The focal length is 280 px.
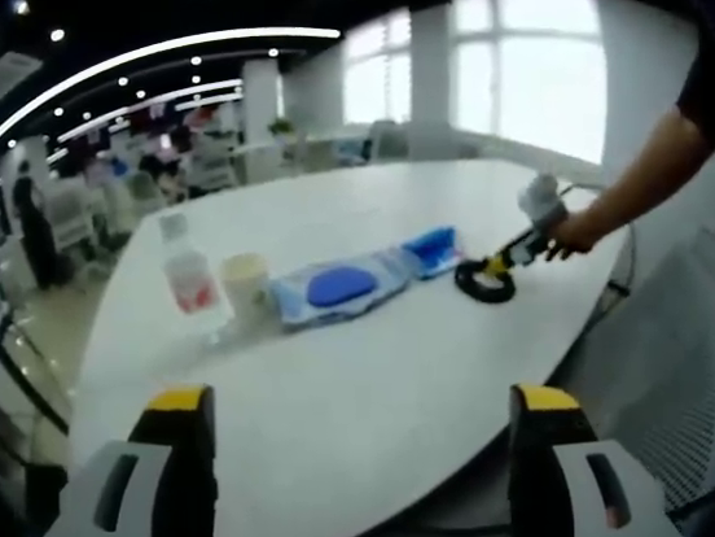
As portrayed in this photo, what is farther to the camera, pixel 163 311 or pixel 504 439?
pixel 163 311

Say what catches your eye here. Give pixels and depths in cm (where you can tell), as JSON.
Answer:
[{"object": "white bench", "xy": [362, 384], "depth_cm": 27.3}, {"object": "bare forearm", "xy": [639, 170]}]

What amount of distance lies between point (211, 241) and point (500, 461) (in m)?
0.687

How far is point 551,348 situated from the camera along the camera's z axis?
0.958 ft

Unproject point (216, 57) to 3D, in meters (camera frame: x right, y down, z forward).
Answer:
(-2.614, -3.943, 3.508)

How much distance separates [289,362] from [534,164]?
2655mm

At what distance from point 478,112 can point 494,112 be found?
0.637ft

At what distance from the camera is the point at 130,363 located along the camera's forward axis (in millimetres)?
270

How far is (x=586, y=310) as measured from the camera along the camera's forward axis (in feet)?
1.136

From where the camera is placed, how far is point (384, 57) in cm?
309.5

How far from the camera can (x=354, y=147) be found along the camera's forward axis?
296.8cm

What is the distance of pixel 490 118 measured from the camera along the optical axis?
227.1 cm

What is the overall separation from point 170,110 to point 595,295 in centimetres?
356.8

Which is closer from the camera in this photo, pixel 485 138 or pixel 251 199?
pixel 251 199

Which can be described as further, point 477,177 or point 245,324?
point 477,177

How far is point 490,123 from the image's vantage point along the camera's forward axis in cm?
229.2

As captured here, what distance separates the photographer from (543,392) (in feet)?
0.273

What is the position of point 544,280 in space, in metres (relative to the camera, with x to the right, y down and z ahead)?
(0.349, 0.021, 0.430)
